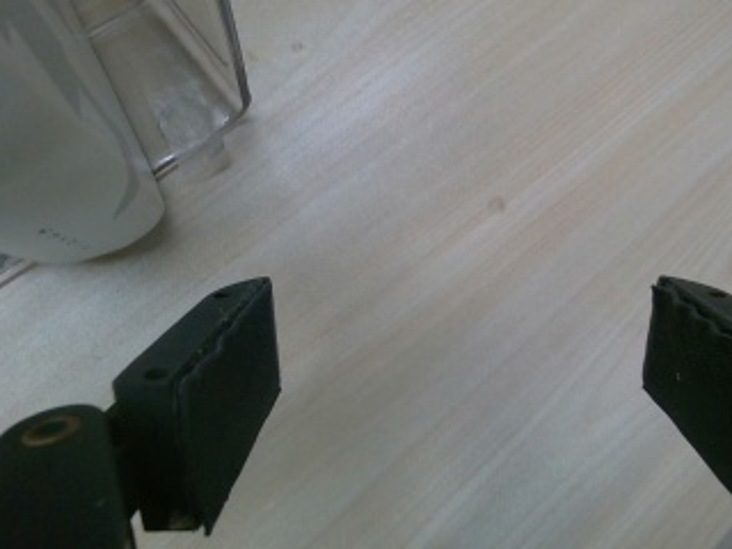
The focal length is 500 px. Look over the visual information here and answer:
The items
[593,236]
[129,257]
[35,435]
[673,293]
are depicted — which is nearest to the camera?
[35,435]

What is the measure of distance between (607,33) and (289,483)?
0.197m

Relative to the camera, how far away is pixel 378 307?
0.163 meters

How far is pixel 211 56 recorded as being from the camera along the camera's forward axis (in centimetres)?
16.1

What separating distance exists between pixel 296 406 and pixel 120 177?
0.081 m

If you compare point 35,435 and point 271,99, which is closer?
point 35,435

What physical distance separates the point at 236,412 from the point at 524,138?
0.140m

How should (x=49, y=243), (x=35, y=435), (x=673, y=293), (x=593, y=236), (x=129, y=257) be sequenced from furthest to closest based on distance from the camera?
(x=593, y=236), (x=129, y=257), (x=49, y=243), (x=673, y=293), (x=35, y=435)

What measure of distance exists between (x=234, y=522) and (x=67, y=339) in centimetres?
7.2

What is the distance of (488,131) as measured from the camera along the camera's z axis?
0.172 metres

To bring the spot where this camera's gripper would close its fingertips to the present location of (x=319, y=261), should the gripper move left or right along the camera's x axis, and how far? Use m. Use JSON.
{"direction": "left", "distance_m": 0.035}

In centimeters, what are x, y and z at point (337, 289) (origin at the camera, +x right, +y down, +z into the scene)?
(-0.9, 0.5, 16.1)

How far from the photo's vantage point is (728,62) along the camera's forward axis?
189 millimetres

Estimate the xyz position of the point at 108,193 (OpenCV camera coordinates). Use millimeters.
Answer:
(-58, -18, 118)

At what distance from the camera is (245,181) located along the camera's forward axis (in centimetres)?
16.0

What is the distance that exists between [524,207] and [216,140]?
0.344 feet

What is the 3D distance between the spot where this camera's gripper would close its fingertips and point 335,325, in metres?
0.058

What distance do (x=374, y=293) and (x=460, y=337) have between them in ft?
0.108

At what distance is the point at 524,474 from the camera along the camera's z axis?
0.544 ft

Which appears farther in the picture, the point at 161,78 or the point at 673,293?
the point at 161,78

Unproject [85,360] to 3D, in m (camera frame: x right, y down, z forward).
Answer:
(-0.079, 0.025, 0.149)

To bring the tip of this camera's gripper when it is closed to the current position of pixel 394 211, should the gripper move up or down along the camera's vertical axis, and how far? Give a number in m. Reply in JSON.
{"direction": "up", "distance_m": 0.028}

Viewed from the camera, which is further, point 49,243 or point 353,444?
point 353,444

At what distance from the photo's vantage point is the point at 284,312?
158 mm

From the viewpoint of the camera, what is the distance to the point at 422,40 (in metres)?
0.171

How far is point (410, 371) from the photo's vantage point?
163 mm

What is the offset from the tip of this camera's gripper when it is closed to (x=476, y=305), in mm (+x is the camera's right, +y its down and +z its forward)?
(17, 3, 55)
